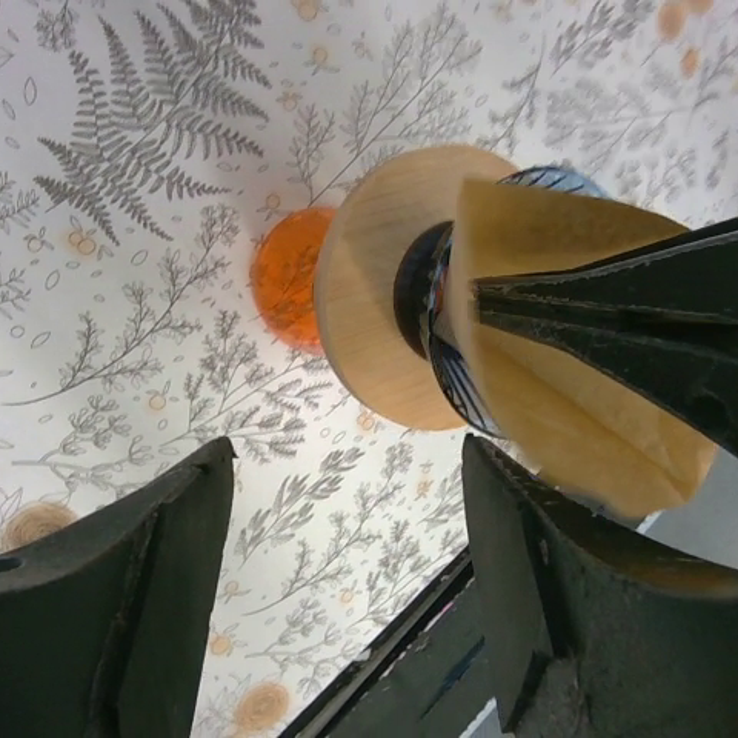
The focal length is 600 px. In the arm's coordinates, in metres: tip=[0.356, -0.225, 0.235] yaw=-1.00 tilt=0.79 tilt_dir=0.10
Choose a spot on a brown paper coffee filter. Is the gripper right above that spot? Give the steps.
Brown paper coffee filter: at (598, 438)
Where the gripper would land: (187, 341)
Offset right in the picture ≈ 0.068 m
Offset up in the picture ≈ -0.001 m
Picture right, in the arm's axes = (cos(yaw), sin(yaw)) = (cos(-1.00), sin(-1.00)) = (0.540, -0.841)
Picture up, in the arm's axes = (-sin(yaw), cos(yaw)) = (0.841, 0.540)
Move = offset right * picture right + offset up * picture up = 0.068 * (0.540, -0.841) + (-0.001) * (0.841, 0.540) = (0.036, -0.058) m
New position = tip + move = (0.356, -0.225) + (0.036, -0.058) = (0.392, -0.283) m
Distance to move = sqrt(0.036^2 + (-0.058)^2) = 0.068 m
Lined up (within 0.02 m)? 0.068 >= 0.02, so no
